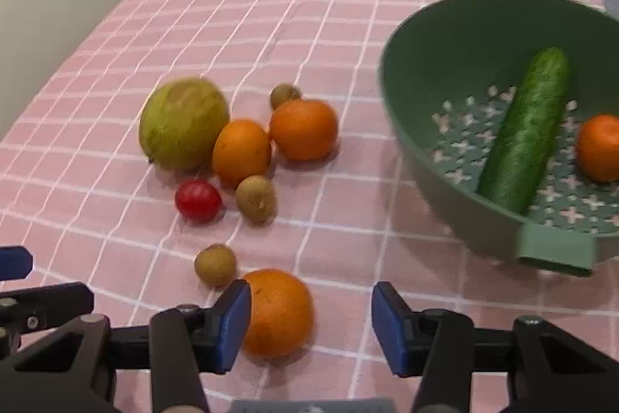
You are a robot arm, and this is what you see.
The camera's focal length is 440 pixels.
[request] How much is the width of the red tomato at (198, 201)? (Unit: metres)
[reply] approx. 0.031 m
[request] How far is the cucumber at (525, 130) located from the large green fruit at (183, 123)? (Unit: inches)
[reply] approx. 8.3 in
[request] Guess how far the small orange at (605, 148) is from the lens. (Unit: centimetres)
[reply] approx. 22.5 cm
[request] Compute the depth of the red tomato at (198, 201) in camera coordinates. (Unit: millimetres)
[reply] approx. 270 mm
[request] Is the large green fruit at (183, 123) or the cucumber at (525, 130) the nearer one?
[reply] the cucumber
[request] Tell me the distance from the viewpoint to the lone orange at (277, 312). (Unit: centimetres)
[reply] approx. 20.0 cm
